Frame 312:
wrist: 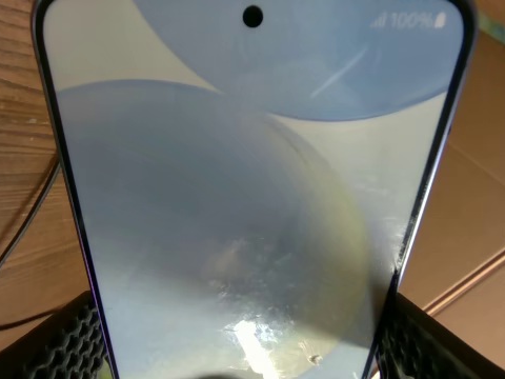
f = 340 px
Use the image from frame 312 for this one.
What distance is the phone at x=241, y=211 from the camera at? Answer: 7.3 cm
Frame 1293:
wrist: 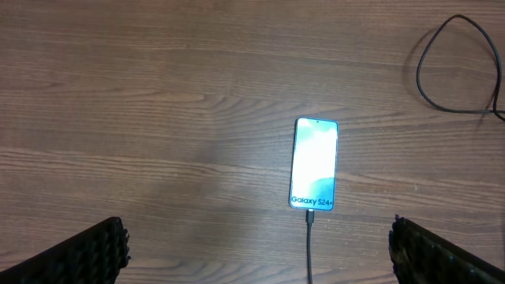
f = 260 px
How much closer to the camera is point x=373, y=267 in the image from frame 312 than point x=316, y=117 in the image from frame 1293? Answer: 38.6 cm
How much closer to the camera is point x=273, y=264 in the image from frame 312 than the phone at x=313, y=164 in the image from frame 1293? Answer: 36.6 cm
